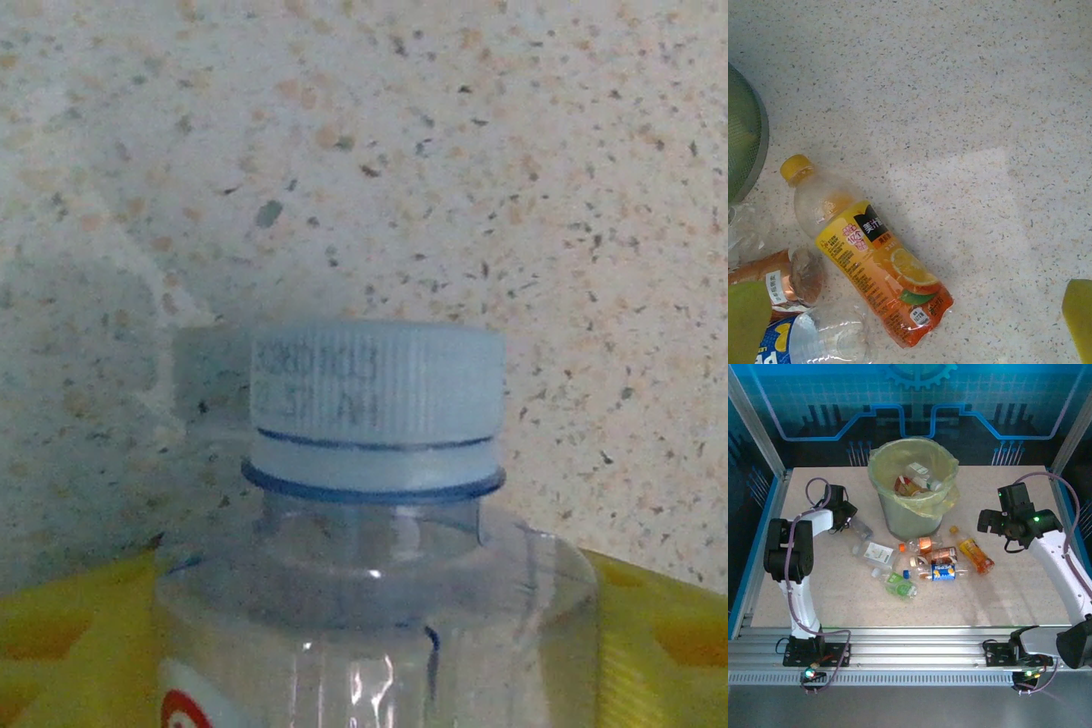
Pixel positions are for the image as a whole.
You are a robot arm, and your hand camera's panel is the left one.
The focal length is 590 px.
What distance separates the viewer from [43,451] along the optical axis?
8.5cm

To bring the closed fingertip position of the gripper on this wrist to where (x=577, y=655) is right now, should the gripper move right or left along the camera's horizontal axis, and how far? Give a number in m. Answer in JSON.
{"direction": "right", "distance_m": 0.026}

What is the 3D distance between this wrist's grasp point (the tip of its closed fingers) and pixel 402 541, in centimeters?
2.7

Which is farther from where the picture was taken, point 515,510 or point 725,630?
point 515,510

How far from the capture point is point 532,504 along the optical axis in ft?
0.424

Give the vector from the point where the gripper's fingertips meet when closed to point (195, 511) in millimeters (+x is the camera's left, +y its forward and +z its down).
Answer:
(28, 3, -10)

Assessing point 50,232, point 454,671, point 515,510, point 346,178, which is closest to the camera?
point 454,671

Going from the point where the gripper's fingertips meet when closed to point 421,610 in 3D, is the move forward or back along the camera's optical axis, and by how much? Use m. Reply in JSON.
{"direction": "back", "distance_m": 0.029}

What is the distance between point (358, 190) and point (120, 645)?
3.13 inches

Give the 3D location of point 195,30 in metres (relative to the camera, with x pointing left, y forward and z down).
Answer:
(0.027, 0.092, -0.053)

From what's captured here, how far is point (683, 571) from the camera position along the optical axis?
0.507 feet

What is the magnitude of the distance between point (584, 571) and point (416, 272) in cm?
6.0

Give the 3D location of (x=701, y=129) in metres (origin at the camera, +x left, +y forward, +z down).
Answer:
(-0.086, 0.150, -0.060)

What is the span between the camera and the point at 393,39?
10.8cm

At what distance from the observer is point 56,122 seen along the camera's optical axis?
0.276 feet

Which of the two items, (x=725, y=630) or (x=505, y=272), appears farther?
(x=505, y=272)

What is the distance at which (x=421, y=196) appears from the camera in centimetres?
11.3

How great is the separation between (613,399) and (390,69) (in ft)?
0.290

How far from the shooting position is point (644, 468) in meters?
0.145

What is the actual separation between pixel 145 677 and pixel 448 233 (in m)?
0.089

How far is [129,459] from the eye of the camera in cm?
9.1

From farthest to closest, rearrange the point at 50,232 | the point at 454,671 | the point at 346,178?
the point at 346,178, the point at 50,232, the point at 454,671

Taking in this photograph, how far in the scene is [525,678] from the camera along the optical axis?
0.065 meters

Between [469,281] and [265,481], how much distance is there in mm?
65

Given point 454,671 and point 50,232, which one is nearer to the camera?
point 454,671

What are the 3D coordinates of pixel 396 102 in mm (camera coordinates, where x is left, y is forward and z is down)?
(-6, 109, -49)
